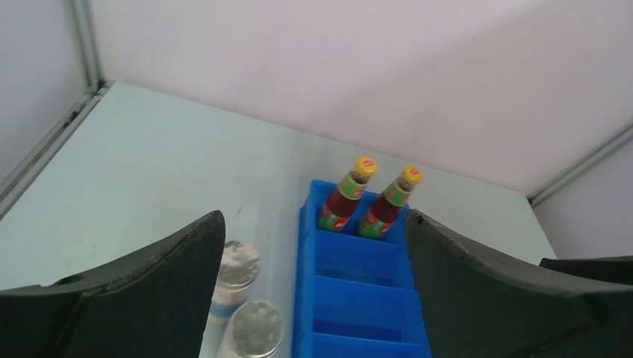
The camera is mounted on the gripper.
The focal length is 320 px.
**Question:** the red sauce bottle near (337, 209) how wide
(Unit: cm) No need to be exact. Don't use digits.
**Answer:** four centimetres

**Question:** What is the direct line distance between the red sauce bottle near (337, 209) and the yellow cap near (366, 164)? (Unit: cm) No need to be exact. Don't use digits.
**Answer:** ten centimetres

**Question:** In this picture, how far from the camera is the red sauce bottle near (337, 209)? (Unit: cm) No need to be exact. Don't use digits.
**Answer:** fifty-three centimetres

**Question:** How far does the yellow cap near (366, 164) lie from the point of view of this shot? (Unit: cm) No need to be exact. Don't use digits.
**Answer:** forty-eight centimetres

